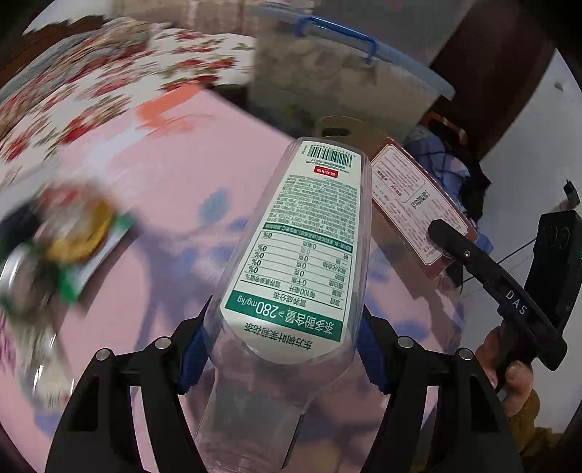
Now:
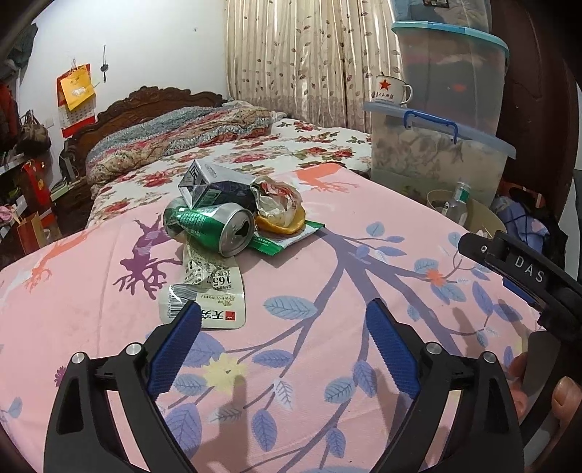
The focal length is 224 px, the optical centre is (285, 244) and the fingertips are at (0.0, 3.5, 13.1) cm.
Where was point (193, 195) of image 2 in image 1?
out of view
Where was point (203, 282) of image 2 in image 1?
[31, 363]
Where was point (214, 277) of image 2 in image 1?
[36, 351]
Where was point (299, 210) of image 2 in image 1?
[98, 210]
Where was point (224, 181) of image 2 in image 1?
out of view
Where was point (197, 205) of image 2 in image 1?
out of view
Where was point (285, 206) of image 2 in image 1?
[74, 217]
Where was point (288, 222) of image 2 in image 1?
[85, 238]
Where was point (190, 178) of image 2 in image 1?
out of view
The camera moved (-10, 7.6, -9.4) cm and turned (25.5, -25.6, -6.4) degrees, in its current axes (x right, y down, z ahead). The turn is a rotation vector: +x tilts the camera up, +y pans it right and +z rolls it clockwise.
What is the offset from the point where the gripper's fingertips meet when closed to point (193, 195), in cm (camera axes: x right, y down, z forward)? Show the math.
Match in image 1: out of view, so can't triangulate
Estimated depth ≈ 23.0 cm
Right of the camera ≈ -10.3 cm
Down from the camera ≈ -5.5 cm
Offset = (right, down, depth) - fingertips = (-10.3, -5.5, 23.0) - (0.0, 3.5, 13.1) = (-10.3, -9.0, 9.9) cm
Would the fingertips close on that exact spot? no
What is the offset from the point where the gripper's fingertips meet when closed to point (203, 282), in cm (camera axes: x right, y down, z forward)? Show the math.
Match in image 1: (31, 363)
Lens distortion: too large to triangulate
Estimated depth ≈ 19.4 cm
Right of the camera ≈ -7.6 cm
Down from the camera ≈ 3.5 cm
Offset = (right, down, depth) - fingertips = (-7.6, 3.5, 19.4) - (0.0, 3.5, 13.1) = (-7.6, 0.0, 6.3) cm
Would the fingertips close on that exact spot? no
